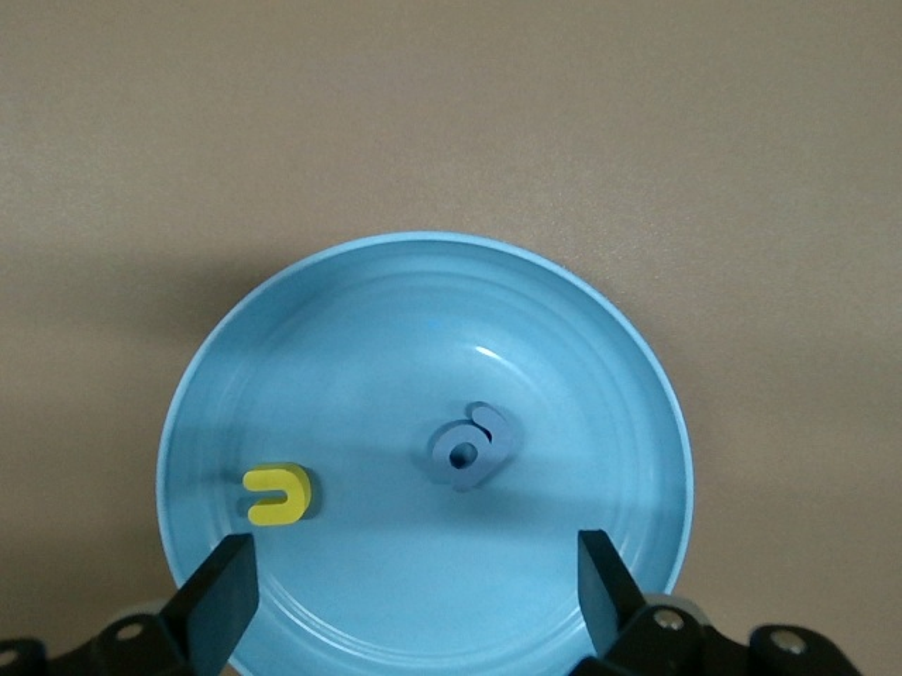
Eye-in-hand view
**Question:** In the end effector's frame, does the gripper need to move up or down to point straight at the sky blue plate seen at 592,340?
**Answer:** up

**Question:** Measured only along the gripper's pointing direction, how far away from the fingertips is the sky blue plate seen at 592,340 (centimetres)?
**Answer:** 5

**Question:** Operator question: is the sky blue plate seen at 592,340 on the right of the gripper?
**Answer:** yes

